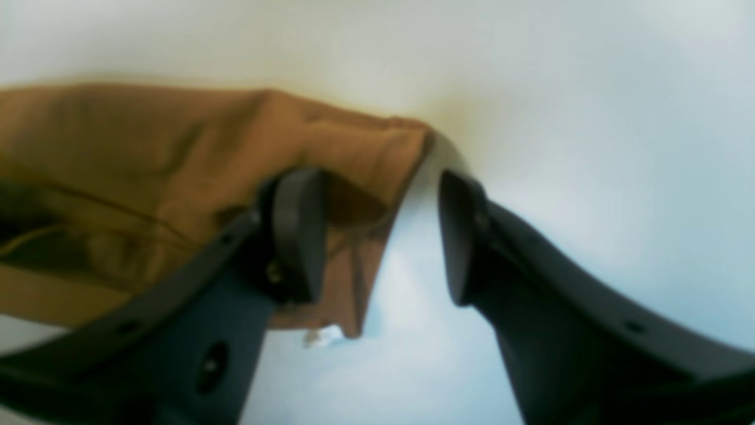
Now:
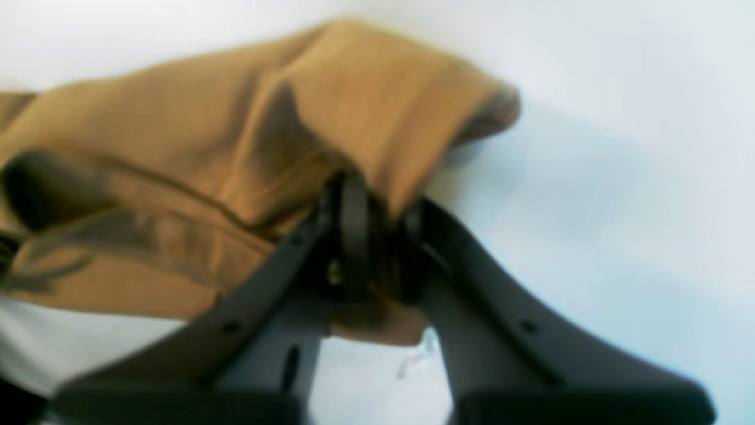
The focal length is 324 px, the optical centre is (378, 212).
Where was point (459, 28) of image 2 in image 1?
[424, 101]
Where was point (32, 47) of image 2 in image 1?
out of view
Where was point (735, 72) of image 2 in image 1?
[608, 187]
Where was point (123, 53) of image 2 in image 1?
[62, 21]
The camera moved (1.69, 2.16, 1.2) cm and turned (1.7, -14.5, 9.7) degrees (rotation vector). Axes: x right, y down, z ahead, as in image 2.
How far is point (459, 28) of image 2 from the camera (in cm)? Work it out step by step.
In image 1: (424, 101)
Lens distortion: small
Without the rotation = (424, 101) rotated by (-1.7, 14.5, -9.7) degrees = (491, 91)
Shift in y = 91 - 28 = 63 px
Pixels from centre = 91 - 212 = -121 px
Depth = (focal length * move down - pixels from centre * move ahead) / shift = (324 * 2.16 - (-121) * 1.2) / 63 = (699.84 - (-145.2)) / 63 = 845.04 / 63 = 13.4 cm
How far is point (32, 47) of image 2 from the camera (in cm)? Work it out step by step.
In image 1: out of view, so can't triangulate
Estimated depth: about 16.5 cm
